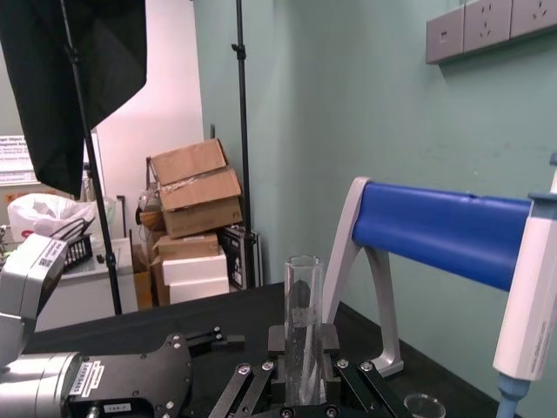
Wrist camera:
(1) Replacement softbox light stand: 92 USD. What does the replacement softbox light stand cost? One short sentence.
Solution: It costs 92 USD.
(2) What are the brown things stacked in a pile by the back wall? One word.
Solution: Boxes
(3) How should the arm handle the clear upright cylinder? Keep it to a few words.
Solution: Grip gently, keep it upright.
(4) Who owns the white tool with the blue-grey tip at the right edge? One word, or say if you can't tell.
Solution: Unknown
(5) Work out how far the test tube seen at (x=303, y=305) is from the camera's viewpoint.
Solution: It's roughly 14.9 centimeters from the lens.
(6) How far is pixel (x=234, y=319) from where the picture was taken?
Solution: Close to 64.7 centimeters.
